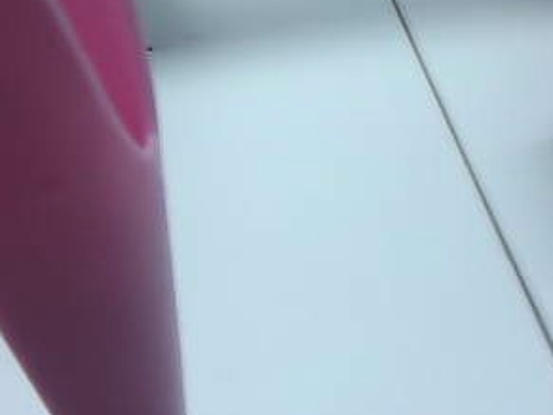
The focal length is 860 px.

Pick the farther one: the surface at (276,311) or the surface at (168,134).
surface at (168,134)
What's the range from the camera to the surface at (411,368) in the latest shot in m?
0.262
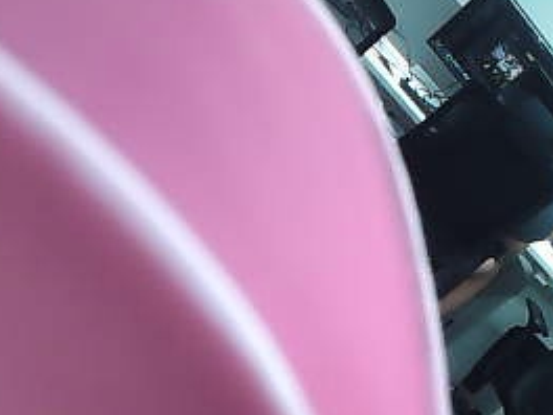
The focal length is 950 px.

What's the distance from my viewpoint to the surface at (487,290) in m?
4.442
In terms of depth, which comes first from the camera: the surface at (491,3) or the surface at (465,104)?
surface at (465,104)
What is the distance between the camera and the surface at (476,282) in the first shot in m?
0.284
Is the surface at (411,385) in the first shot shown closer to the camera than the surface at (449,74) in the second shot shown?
yes
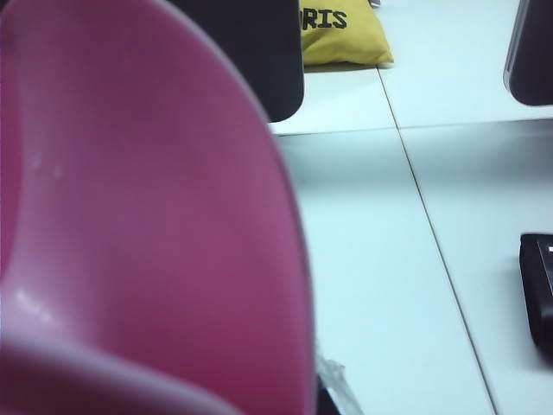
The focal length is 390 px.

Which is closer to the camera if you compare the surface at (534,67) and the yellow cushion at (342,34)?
surface at (534,67)
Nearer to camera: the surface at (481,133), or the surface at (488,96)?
surface at (481,133)
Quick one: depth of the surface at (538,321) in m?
0.219
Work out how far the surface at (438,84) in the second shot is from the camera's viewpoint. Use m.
4.198
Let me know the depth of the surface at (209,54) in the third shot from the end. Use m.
0.408
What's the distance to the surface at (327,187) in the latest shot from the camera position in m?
0.366
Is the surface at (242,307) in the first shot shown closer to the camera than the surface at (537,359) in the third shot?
no
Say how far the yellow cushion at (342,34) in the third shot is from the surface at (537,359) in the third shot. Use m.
0.496
